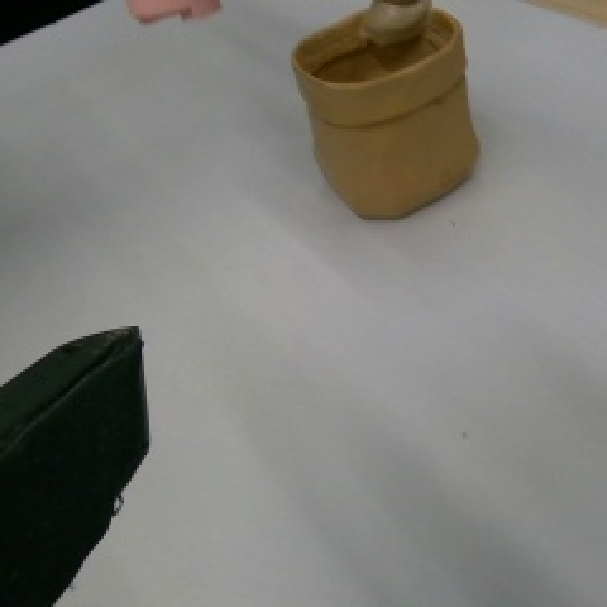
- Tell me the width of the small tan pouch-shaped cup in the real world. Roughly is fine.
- My estimate is 7 cm.
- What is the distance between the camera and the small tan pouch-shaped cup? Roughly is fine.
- Approximately 23 cm.
